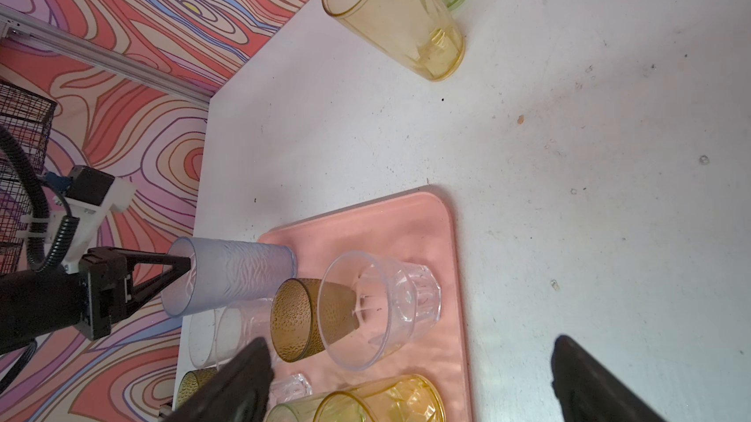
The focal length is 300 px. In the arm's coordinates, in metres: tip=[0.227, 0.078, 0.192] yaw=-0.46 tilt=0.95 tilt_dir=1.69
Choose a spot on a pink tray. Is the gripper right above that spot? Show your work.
Pink tray: at (403, 226)
Spot straight below the gripper: (542, 306)
Offset right in the picture ≈ -0.136 m
Offset up in the picture ≈ 0.073 m
Picture right, in the arm's axes = (cos(yaw), sin(yaw)) = (cos(-0.46), sin(-0.46)) = (0.896, -0.444)
Picture up, in the arm's axes = (-sin(yaw), cos(yaw)) = (0.444, 0.896)
Move = offset right * picture right + offset up * picture up = -0.136 * (0.896, -0.444) + 0.073 * (0.444, 0.896) = (-0.089, 0.126) m
Target = tip + move = (0.227, 0.078) + (-0.089, 0.126) = (0.138, 0.204) m
Length of the move = sqrt((-0.089)^2 + 0.126^2) = 0.154 m
Lined up (within 0.02 m)? 0.154 >= 0.02, so no
